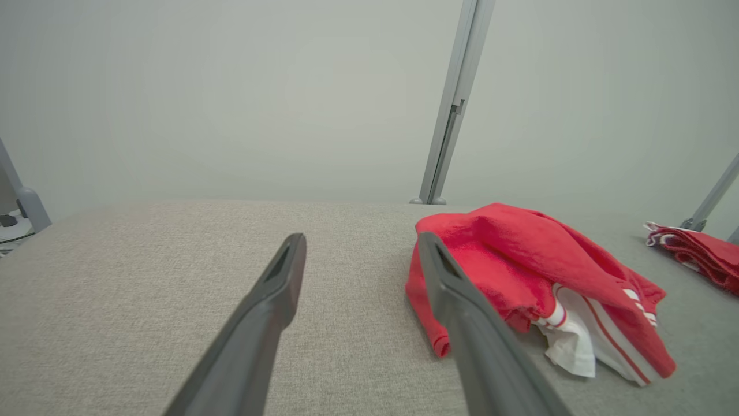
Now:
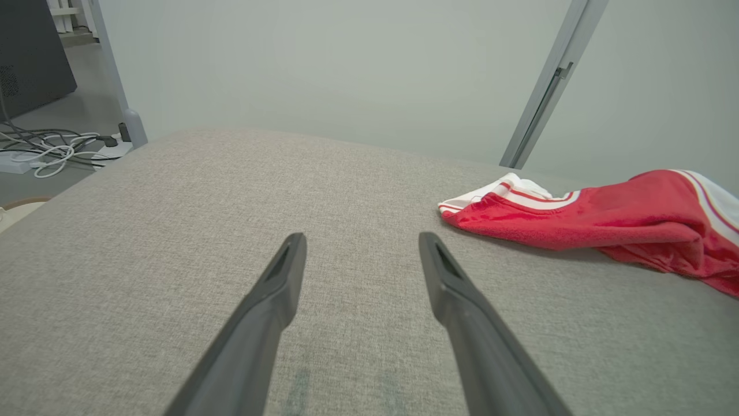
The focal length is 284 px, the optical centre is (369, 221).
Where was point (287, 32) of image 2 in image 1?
[190, 95]
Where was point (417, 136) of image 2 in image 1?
[339, 179]
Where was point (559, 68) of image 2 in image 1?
[453, 105]
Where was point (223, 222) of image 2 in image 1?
[107, 331]
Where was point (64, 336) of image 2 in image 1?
out of view
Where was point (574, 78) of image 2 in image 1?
[468, 113]
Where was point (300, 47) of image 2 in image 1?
[206, 108]
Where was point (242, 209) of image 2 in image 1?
[129, 310]
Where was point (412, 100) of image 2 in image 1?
[328, 146]
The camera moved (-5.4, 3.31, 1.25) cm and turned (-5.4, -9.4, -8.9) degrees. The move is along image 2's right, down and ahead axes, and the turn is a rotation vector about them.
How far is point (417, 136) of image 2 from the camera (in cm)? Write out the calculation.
Match in image 1: (339, 179)
Lens distortion: small
Corrected for the turn = (339, 179) rotated by (5.4, 9.4, 8.9) degrees = (395, 151)
Parallax in x = 395 - 417 = -22 px
Pixels from centre = 395 - 369 = 26 px
Depth = (focal length * move right - pixels from centre * move ahead) / parallax = (284 * (-5.4) - 26 * 1.25) / (-22) = (-1533.6 - 32.5) / (-22) = -1566.1 / (-22) = 71.2 cm
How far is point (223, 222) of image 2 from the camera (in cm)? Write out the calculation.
Match in image 1: (107, 331)
Lens distortion: too large to triangulate
Depth by eye ≈ 23.7 cm
